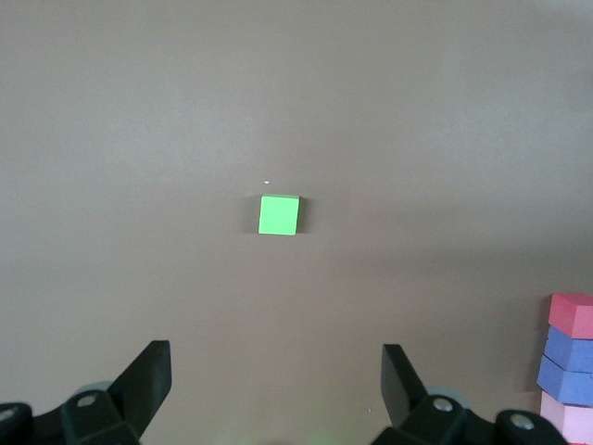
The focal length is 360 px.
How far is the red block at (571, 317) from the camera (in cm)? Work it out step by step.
Real size ~ 7.4 cm
Edges: (571, 294), (571, 336)
Size in the image = 336 - 294 = 42 px
Depth = focal length * real size / size in the image = 360 * 7.4 / 42 = 63.4 cm
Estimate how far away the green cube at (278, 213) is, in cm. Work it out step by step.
Real size ~ 6.3 cm
Edges: (277, 234), (280, 195)
Size in the image = sqrt((280 - 277)**2 + (234 - 195)**2) = 39 px
Depth = focal length * real size / size in the image = 360 * 6.3 / 39 = 58.2 cm
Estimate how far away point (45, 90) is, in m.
0.60
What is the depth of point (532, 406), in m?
0.69
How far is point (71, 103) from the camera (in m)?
0.61
